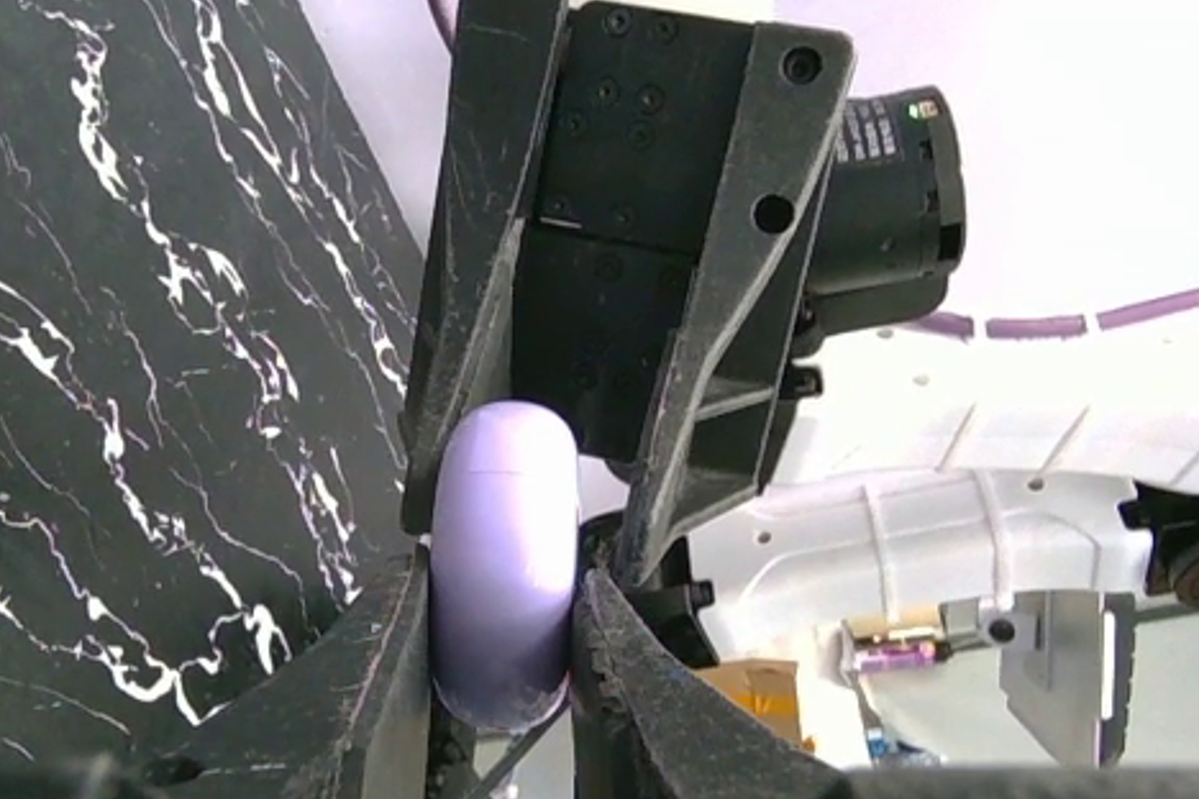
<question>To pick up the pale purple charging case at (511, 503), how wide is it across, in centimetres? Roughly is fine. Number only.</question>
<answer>2</answer>
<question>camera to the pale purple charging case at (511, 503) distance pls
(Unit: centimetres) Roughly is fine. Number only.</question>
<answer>13</answer>
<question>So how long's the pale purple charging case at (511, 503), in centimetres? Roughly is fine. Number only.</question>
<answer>5</answer>
